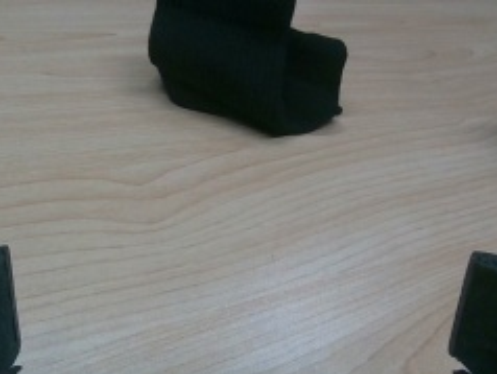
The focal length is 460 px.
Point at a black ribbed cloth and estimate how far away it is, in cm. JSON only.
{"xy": [249, 69], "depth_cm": 22.9}
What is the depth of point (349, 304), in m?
0.169
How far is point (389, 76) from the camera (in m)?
0.322
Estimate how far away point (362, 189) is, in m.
0.222
